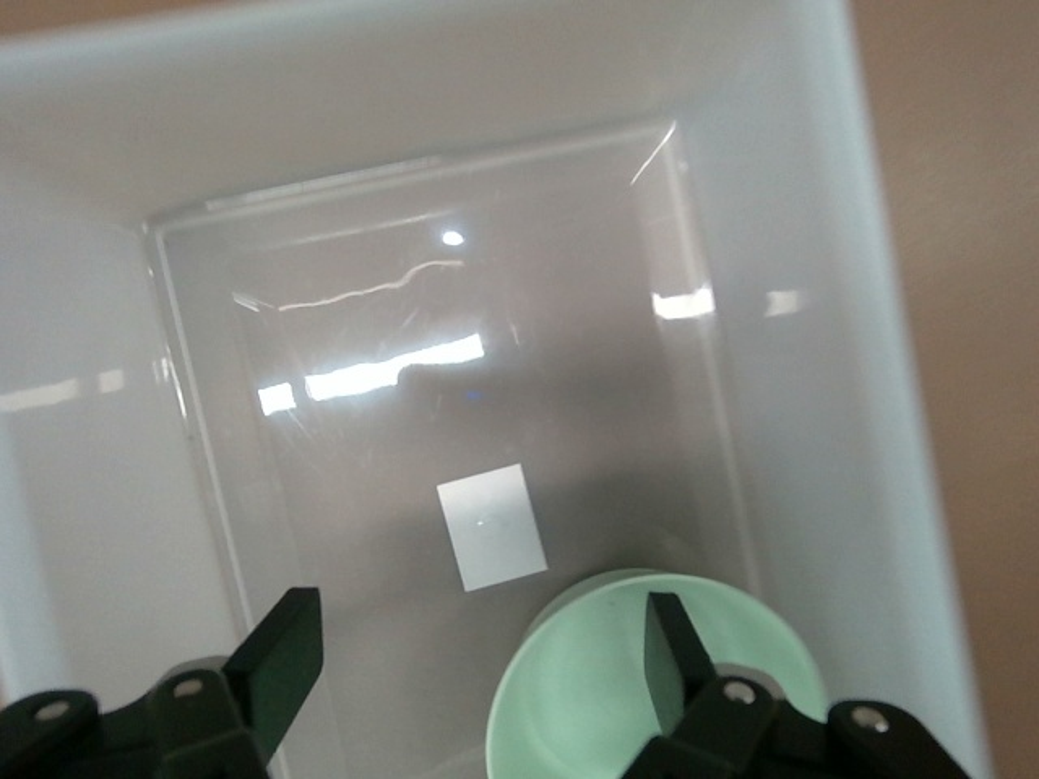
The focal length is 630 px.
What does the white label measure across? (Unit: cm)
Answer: 3.6 centimetres.
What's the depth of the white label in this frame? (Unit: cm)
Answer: 26.1 centimetres.
